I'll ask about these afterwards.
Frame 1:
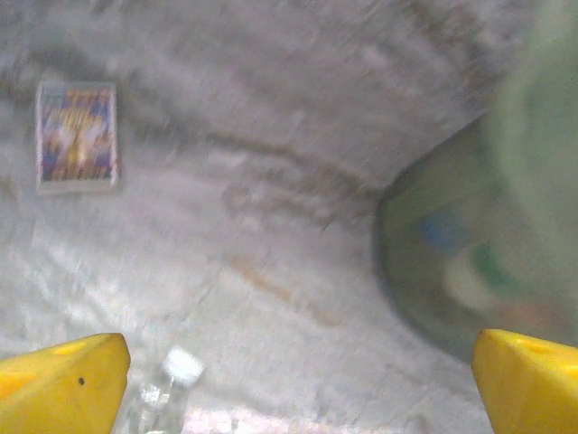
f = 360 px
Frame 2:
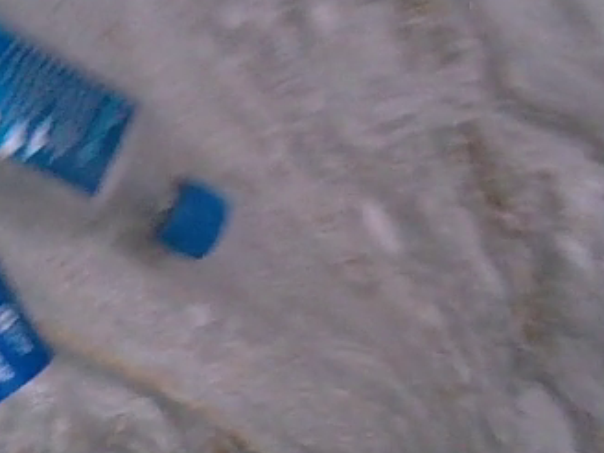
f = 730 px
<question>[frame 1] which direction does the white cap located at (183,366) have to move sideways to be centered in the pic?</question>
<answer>right</answer>
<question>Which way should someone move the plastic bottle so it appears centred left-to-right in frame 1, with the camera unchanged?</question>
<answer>right</answer>
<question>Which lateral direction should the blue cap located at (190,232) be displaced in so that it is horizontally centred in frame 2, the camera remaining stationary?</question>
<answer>right</answer>
